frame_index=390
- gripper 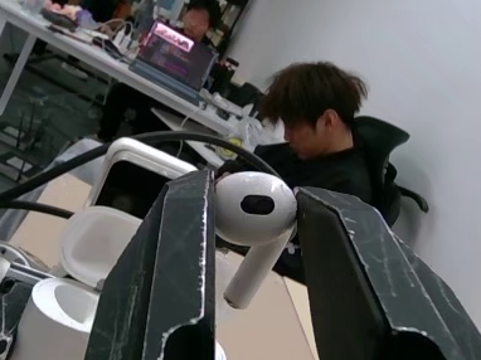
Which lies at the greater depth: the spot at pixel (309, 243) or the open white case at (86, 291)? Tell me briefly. The open white case at (86, 291) is further.
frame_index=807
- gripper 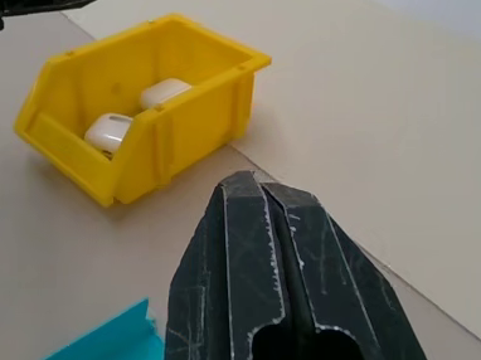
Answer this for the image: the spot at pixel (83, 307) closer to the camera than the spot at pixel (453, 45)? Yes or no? yes
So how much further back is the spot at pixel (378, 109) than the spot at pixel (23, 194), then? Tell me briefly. by 13.3 cm
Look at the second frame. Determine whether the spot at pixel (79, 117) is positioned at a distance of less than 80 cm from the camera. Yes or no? yes
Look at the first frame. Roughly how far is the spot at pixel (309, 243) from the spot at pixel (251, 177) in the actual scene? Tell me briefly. Approximately 2.2 cm.
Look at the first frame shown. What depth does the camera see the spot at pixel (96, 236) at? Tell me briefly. Somewhere near 20.8 cm.
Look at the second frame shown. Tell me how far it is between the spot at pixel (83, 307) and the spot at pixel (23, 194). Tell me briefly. Just about 11.9 cm.
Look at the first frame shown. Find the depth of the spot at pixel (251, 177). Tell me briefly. That's 10.8 cm.
